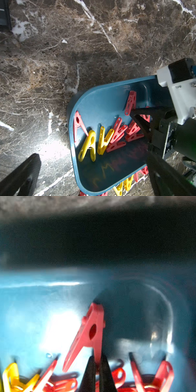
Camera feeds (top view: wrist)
Measured sideways from the fingers, the position of the red clothespin at (130, 103) is 91 millimetres right.
The approach depth from the fingertips to the red clothespin at (130, 103) is about 163 millimetres.
